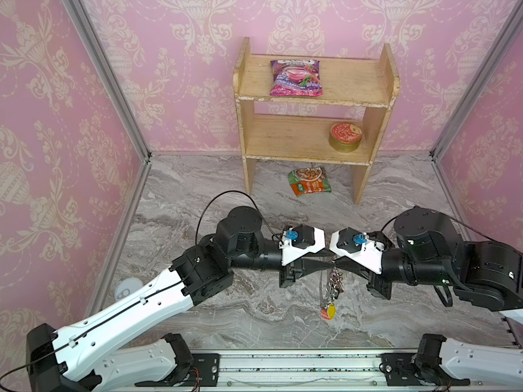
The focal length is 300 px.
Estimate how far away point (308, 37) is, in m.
0.91
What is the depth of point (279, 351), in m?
0.79
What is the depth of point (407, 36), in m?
0.91
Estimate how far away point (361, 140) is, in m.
0.95
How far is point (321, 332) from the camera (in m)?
0.81
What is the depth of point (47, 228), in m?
0.74
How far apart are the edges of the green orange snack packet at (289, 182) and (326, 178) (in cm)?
13.7
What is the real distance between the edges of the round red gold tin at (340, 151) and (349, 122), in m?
0.10
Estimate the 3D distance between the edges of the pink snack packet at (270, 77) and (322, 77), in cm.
13.7
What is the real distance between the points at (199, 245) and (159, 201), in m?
0.62
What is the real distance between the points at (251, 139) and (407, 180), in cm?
61.2
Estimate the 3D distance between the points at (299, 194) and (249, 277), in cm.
34.8
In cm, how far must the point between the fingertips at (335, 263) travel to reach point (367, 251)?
12.8
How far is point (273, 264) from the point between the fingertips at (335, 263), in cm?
13.1
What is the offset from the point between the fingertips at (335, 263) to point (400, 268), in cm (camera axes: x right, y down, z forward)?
7.8, -2.2, -11.5
